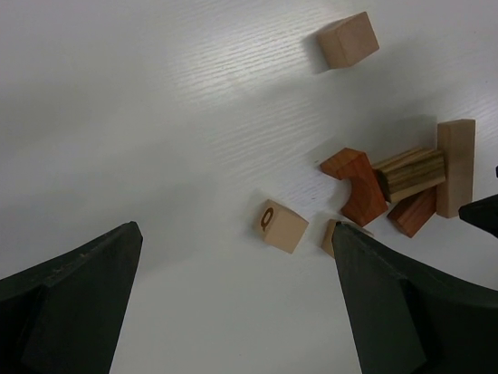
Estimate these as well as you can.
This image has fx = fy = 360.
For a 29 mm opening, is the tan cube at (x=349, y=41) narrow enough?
Nope
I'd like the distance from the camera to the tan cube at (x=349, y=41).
261 mm
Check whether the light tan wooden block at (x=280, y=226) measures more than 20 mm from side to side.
Yep
